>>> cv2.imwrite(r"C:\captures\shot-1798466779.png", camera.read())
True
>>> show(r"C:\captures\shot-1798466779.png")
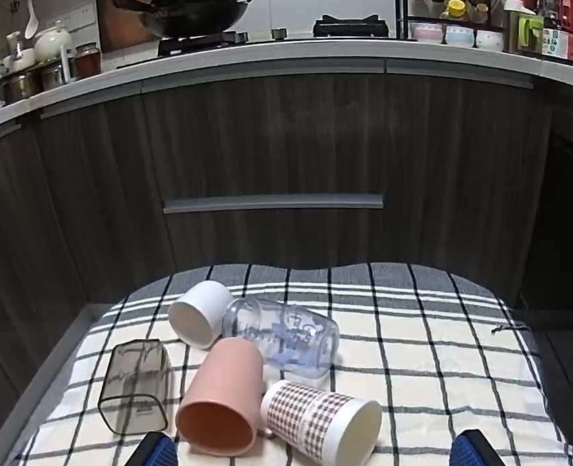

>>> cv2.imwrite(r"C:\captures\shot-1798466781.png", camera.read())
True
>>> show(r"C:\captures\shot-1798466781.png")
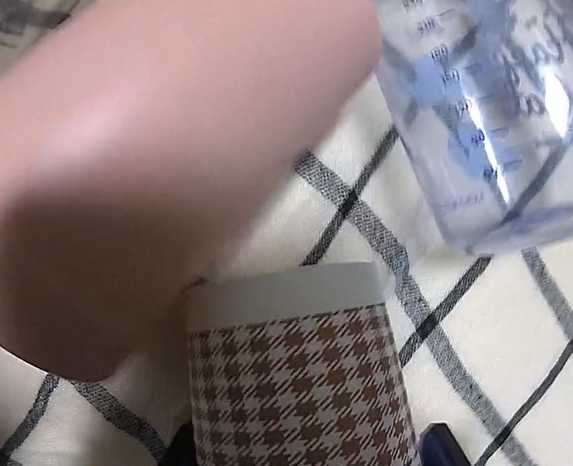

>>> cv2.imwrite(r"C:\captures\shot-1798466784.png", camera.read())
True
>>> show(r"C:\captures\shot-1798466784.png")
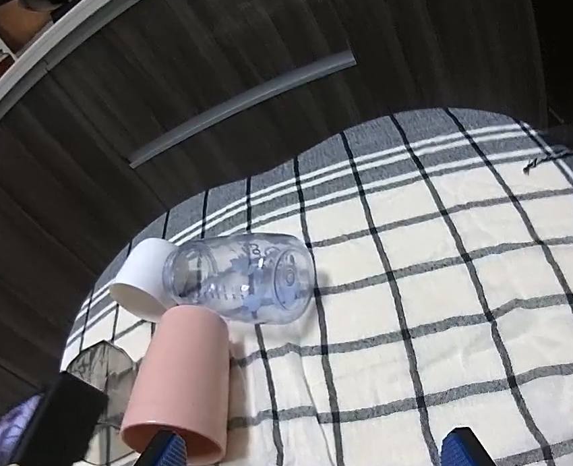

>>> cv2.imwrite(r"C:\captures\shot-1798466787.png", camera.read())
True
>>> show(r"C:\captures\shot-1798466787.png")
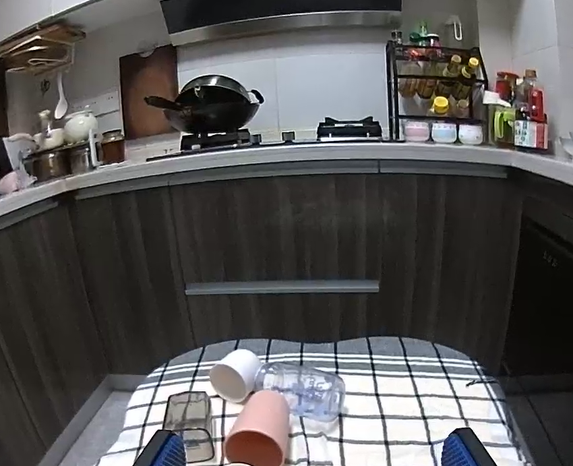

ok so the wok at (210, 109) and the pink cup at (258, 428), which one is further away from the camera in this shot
wok
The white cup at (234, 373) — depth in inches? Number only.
23.0
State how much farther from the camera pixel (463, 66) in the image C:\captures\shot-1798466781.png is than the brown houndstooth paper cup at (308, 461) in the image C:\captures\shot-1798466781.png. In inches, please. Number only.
2.1
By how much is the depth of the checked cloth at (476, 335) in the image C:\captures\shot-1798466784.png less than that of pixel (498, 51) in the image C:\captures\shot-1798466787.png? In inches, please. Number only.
43.3
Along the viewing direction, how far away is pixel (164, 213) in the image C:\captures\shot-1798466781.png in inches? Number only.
3.0
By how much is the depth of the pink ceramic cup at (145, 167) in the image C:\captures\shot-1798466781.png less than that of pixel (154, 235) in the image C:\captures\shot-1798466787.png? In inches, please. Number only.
46.2
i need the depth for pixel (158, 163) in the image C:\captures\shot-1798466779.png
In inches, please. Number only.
42.7
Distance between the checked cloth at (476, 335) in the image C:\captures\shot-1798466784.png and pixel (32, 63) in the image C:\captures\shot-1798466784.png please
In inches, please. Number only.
39.5
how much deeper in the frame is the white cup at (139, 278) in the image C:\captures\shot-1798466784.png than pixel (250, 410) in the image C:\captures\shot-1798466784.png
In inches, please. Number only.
3.2
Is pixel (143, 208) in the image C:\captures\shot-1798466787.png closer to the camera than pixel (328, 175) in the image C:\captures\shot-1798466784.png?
No
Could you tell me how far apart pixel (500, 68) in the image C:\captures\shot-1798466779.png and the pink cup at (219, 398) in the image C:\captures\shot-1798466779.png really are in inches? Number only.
36.7
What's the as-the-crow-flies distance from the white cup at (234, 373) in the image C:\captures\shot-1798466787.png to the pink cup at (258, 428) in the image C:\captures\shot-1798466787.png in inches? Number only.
6.1
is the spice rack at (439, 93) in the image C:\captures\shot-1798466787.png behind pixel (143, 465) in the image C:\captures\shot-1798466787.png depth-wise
Yes
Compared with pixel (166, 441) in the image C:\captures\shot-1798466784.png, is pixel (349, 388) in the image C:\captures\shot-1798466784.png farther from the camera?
Yes
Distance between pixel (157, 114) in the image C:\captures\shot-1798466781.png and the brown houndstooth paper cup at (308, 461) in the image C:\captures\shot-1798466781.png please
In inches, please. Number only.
2.9
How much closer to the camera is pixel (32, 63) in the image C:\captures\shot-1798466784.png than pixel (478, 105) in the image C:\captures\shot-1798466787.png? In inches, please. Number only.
22.9
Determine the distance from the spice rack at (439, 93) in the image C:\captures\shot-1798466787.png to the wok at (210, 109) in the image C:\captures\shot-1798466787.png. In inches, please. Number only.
32.0
